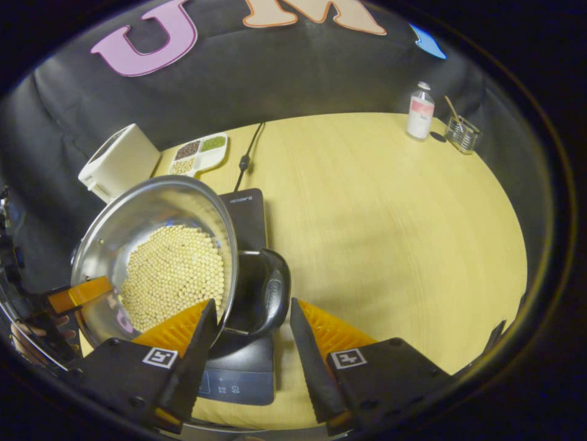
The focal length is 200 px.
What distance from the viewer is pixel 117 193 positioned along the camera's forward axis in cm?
30.1

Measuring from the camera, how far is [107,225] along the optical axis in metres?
0.18

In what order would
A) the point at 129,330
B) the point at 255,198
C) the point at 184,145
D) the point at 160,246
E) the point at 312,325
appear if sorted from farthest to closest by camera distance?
the point at 184,145
the point at 255,198
the point at 160,246
the point at 129,330
the point at 312,325

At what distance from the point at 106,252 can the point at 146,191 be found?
0.418 feet

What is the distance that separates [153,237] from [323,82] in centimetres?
56.1

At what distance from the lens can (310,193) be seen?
340 millimetres

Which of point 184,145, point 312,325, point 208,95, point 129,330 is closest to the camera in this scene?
point 312,325

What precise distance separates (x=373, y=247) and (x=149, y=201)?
322 millimetres

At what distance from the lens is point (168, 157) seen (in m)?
0.46

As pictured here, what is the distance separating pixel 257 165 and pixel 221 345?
371 mm

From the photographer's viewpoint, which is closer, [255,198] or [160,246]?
[160,246]

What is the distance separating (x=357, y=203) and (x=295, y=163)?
158mm

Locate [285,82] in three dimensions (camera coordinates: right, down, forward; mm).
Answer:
(1, -402, 389)

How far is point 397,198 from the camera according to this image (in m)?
0.32

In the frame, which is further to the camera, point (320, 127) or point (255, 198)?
point (320, 127)

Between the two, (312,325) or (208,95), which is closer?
(312,325)

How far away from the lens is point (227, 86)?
0.37 m

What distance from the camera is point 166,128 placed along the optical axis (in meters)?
0.40

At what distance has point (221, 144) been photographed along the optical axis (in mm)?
431

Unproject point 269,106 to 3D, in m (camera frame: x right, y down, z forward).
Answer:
(-0.050, -0.358, 0.456)

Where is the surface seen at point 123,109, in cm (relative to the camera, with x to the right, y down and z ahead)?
(-40.4, -33.4, 27.2)

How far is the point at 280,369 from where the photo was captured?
179 mm

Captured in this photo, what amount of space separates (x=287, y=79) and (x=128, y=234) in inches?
20.58
